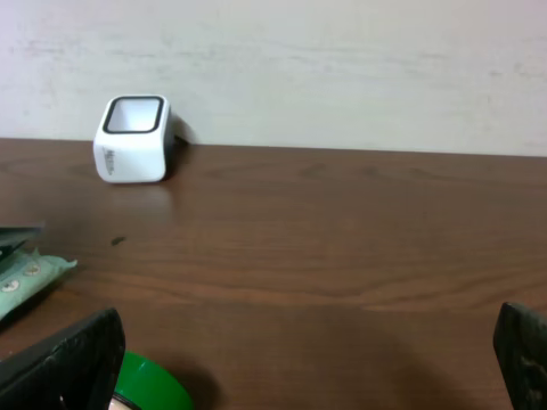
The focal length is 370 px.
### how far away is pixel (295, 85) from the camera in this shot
It's 558 mm away.

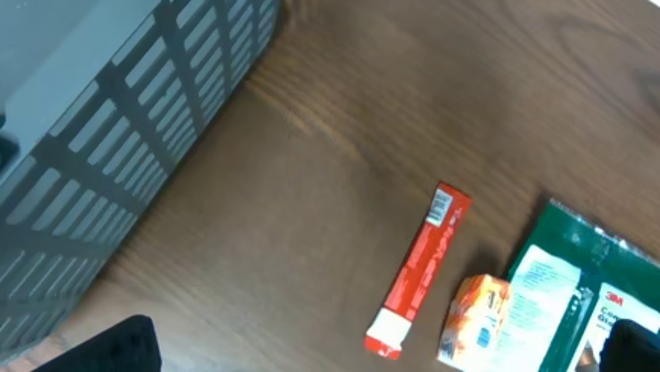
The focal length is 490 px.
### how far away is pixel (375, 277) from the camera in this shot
It's 426 mm away.

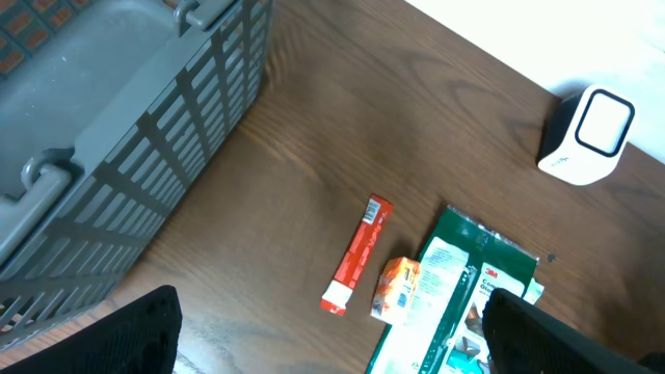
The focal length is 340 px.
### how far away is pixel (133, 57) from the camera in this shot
It's 432 mm away.

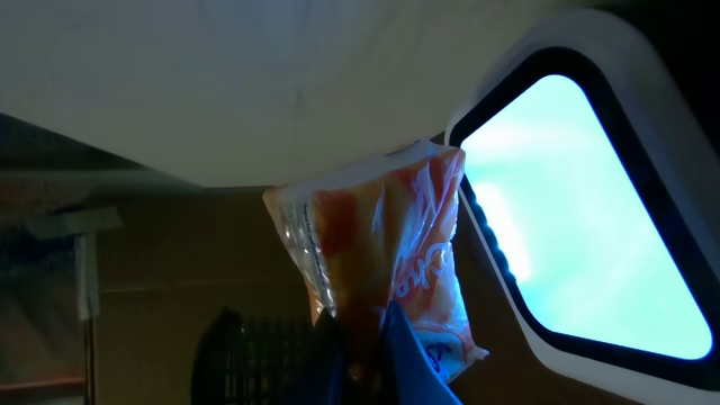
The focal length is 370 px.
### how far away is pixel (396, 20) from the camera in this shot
It's 153 mm away.

